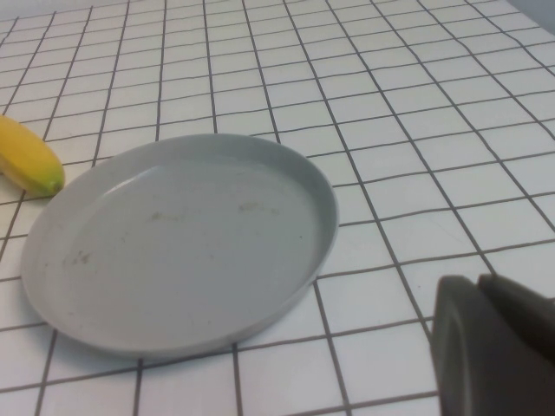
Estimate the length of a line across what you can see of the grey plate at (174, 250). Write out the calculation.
Physical span ≈ 18.9 cm
Edges: (25, 286), (337, 208)
Span in the image = √((337 − 25)² + (286 − 208)²) = 322 px
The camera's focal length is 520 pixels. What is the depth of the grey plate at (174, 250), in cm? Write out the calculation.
Distance = focal length × physical span ÷ span in the image = 520 × 18.9 ÷ 322 = 30.5 cm
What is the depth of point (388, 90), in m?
0.468
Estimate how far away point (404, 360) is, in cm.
26.3
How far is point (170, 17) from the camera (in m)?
0.653
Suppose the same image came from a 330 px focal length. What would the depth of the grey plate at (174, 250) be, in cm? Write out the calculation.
Distance = focal length × physical span ÷ span in the image = 330 × 18.9 ÷ 322 = 19.4 cm
